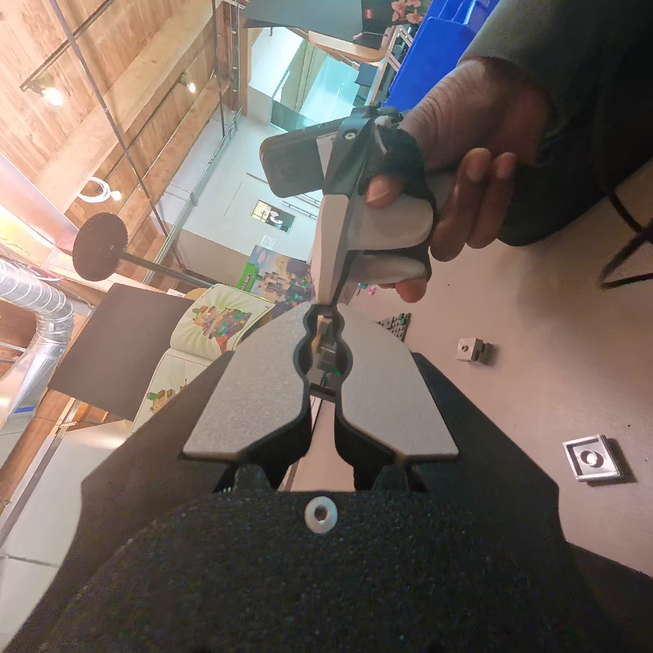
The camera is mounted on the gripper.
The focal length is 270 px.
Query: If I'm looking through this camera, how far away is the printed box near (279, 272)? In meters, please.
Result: 0.749 metres
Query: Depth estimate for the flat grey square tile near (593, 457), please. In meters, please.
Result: 0.115 metres
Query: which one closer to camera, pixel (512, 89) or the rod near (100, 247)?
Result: pixel (512, 89)
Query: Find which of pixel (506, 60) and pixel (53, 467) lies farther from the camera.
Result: pixel (53, 467)
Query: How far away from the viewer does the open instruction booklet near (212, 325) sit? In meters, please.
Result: 0.582 metres
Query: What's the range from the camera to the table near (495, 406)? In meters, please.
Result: 0.172 metres
